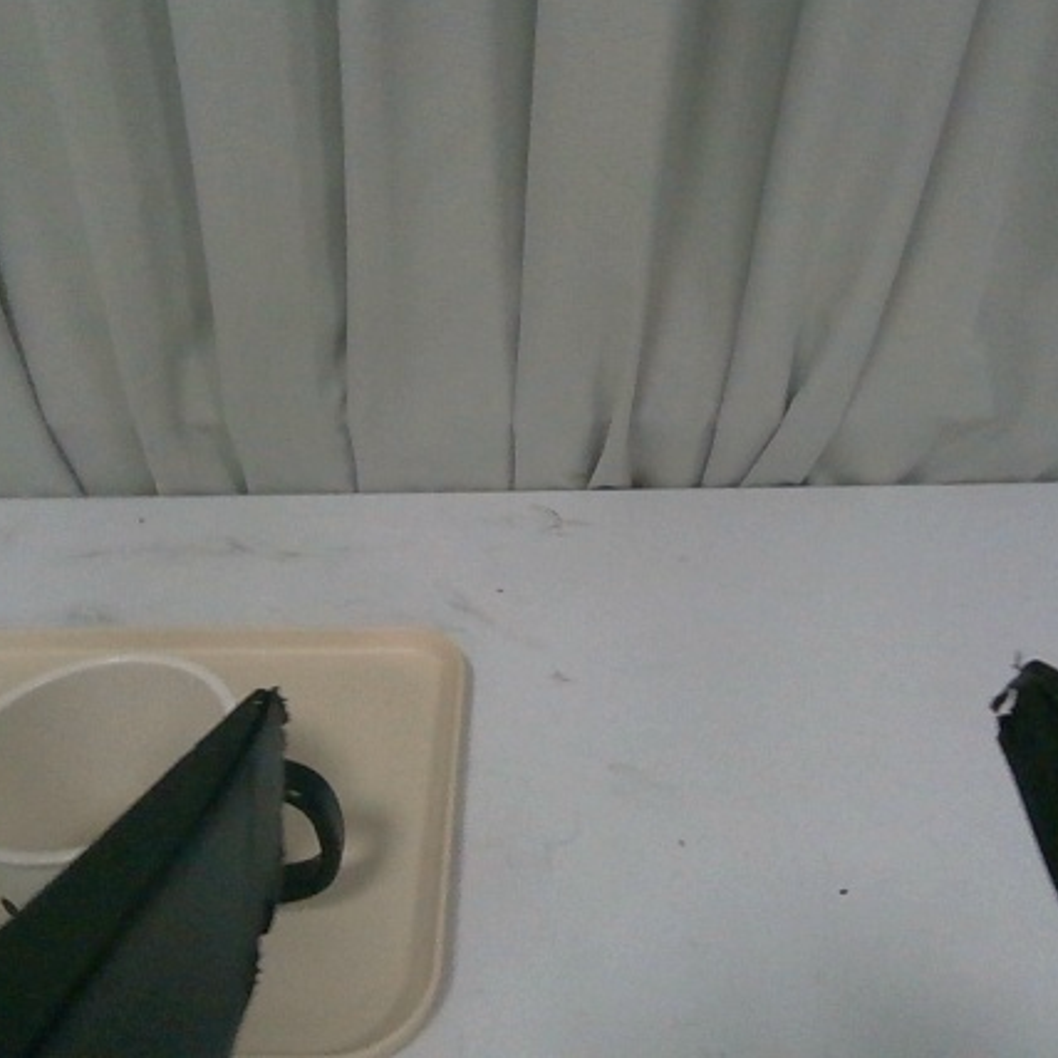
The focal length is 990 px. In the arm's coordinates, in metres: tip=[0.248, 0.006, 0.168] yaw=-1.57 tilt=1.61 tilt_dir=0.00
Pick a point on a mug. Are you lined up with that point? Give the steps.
Mug: at (53, 761)
Spot straight below the gripper: below the image
Offset right in the image: about -0.186 m
Offset up in the image: about 0.195 m
Image right, in the arm's axes = (cos(yaw), sin(yaw)) = (cos(-1.57), sin(-1.57)) = (0.001, -1.000)
Image up, in the arm's axes = (-sin(yaw), cos(yaw)) = (1.000, 0.001)
Move = offset right * image right + offset up * image up = -0.186 * (0.001, -1.000) + 0.195 * (1.000, 0.001) = (0.195, 0.186) m
Goal = tip + move = (0.248, 0.006) + (0.195, 0.186) = (0.443, 0.192) m
Distance to move = sqrt(0.195^2 + 0.186^2) = 0.269 m
Lined up (within 0.02 m)? 0.269 >= 0.02, so no
